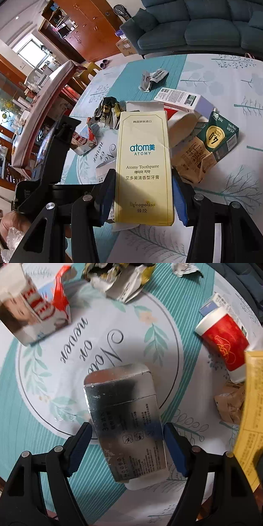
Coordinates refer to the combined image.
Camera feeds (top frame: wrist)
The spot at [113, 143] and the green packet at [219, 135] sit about 19.3 cm from each other.
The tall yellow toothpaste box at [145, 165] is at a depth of 10.7 cm.
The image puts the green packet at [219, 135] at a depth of 14.0 cm.
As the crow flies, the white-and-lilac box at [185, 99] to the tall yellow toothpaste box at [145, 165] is 14.1 cm.
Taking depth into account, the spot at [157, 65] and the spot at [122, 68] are 14.2 cm apart.
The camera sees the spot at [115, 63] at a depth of 214.5 cm.
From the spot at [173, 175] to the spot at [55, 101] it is 198.8 cm.
